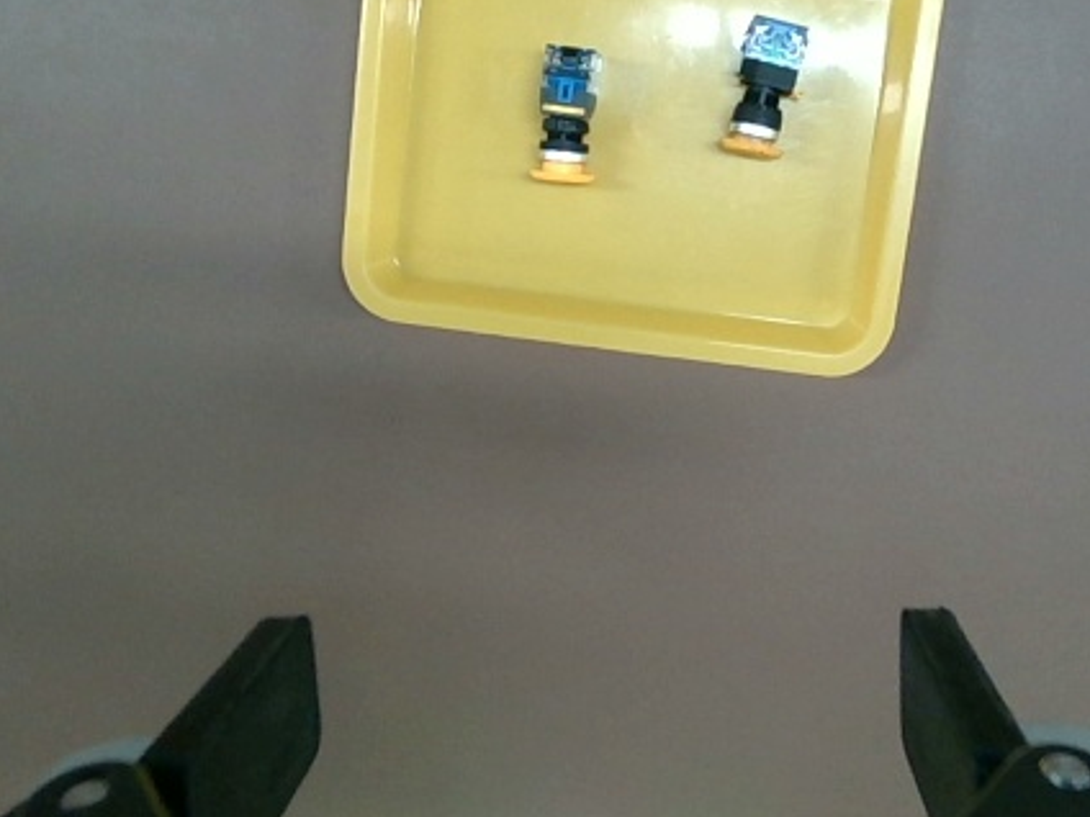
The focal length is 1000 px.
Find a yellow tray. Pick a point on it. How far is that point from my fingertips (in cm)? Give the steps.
Where the fingertips would meet: at (608, 628), depth: about 16.4 cm
Yellow tray: at (700, 250), depth: about 61.5 cm
Forward = object depth - fingertip depth = 61.5 - 16.4 = 45.1 cm
Right of the fingertips: about 2.7 cm
Down from the fingertips: about -6.9 cm
Distance = sqrt(forward^2 + right^2 + down^2) = sqrt(45.1^2 + 2.7^2 + (-6.9)^2) = 45.7 cm
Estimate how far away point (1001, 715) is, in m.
0.118
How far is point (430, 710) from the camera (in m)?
0.662
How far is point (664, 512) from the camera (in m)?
0.637
